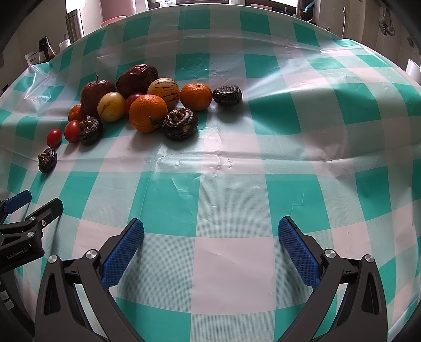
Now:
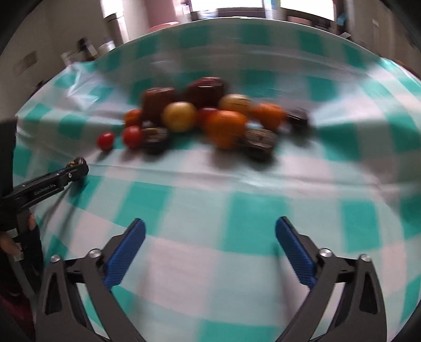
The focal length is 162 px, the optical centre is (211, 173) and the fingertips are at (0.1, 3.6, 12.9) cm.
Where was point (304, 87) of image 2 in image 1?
[241, 65]
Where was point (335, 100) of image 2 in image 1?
[274, 74]
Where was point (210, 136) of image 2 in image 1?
[132, 121]
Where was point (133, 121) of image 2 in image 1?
[74, 116]
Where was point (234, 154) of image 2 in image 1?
[155, 136]
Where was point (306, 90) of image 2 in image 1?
[243, 67]
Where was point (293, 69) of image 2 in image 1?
[231, 49]
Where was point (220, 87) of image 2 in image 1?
[149, 73]
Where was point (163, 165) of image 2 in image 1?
[94, 153]
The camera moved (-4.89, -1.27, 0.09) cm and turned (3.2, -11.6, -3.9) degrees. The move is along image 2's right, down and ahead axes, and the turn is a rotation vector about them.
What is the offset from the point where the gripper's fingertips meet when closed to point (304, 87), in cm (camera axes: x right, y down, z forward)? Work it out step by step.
In image 1: (241, 65)
Lens distortion: too large to triangulate
Estimated depth: about 19.7 cm
Right of the camera: about 14.6 cm
Down from the camera: about -13.5 cm
From the fingertips = (right, down, depth) - fingertips = (14.6, -13.5, 19.7) - (0.1, 3.6, 12.9) = (14.5, -17.1, 6.8) cm
Between the fingers? no
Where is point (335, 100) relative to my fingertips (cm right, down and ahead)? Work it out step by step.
In image 1: (274, 74)
Lens distortion: too large to triangulate
Estimated depth: about 16.8 cm
Right of the camera: about 18.4 cm
Down from the camera: about -10.9 cm
From the fingertips = (right, down, depth) - fingertips = (18.4, -10.9, 16.8) - (0.1, 3.6, 12.9) = (18.3, -14.5, 3.9) cm
Between the fingers? no
